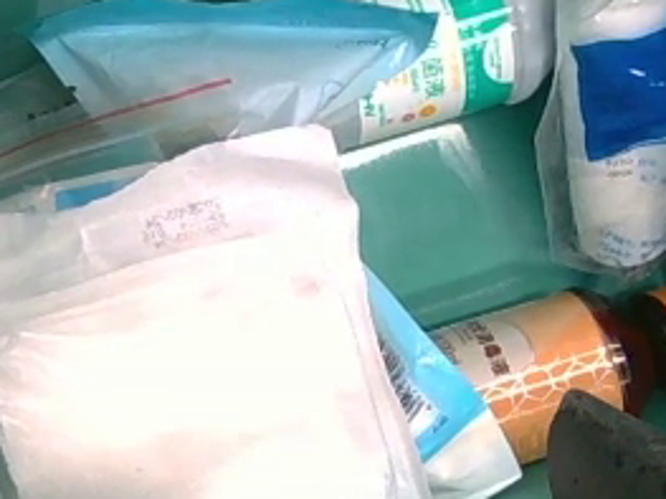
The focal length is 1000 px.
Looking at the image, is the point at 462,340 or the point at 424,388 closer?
the point at 424,388

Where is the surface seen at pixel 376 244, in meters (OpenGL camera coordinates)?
(0.013, 0.001, -0.303)

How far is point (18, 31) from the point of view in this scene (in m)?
0.22

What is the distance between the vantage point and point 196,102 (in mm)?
218

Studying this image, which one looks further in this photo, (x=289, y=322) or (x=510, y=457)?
(x=510, y=457)

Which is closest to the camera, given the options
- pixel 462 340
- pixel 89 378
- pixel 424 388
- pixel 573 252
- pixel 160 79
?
pixel 89 378

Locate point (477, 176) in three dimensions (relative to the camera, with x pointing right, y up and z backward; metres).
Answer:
(0.043, 0.022, -0.308)

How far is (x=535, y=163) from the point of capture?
12.20 inches

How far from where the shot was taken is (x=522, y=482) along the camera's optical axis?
0.906 feet

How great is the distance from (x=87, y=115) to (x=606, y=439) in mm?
150

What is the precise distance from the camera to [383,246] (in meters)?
0.30

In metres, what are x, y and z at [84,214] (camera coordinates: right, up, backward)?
(-0.053, 0.007, -0.208)

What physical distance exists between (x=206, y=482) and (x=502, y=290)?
13.6 cm

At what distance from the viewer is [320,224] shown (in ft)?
0.68

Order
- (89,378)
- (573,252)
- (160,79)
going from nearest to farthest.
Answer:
(89,378) < (160,79) < (573,252)

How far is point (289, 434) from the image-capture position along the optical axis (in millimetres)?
208

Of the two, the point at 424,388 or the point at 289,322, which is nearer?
the point at 289,322

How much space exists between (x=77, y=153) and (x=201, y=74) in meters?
0.04

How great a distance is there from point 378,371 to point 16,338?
3.03 inches

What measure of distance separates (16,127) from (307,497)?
11.9cm

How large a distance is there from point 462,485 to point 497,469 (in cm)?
1.1

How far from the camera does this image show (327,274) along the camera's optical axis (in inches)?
8.13

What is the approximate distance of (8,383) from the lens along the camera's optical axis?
0.635ft
